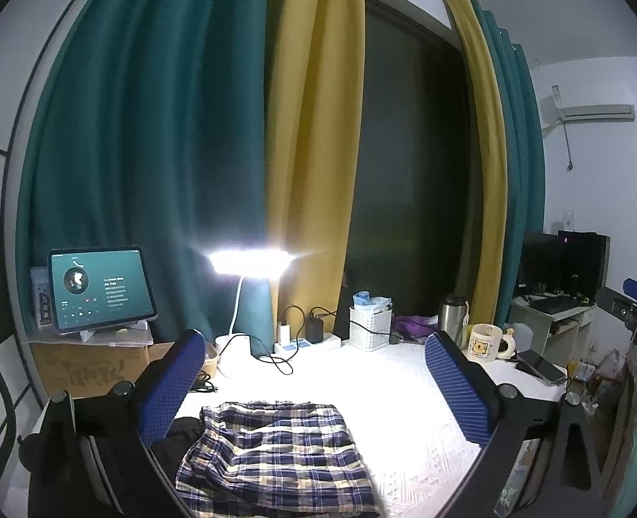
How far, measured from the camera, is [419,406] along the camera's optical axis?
1.502 ft

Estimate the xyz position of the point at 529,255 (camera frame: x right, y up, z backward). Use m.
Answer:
(1.221, 0.023, -1.172)

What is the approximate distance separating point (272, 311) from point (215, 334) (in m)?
0.159

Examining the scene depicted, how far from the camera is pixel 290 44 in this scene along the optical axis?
1.565ft

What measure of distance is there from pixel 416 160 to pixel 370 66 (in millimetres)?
407

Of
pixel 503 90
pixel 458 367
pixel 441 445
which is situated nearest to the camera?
pixel 458 367

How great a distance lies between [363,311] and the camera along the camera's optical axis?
2.352ft

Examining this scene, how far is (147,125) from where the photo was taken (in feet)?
1.448

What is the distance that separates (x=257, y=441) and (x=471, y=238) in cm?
100.8

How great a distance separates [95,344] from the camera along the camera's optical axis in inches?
13.00

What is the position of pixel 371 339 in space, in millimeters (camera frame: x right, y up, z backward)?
(149, -226, -712)

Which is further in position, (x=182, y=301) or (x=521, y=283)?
(x=521, y=283)

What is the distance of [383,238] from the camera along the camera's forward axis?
0.885m

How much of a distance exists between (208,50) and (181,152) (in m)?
0.275

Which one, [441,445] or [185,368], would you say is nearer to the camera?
[185,368]

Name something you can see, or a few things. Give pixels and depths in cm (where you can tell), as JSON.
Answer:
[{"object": "plaid pants", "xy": [274, 456], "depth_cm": 30.0}, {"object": "power strip", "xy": [304, 345], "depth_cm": 70.5}, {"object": "white table", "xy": [404, 404], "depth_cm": 47.0}, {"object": "phone", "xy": [542, 367]}]

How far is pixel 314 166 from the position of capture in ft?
2.100

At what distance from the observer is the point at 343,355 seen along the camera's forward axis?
699mm
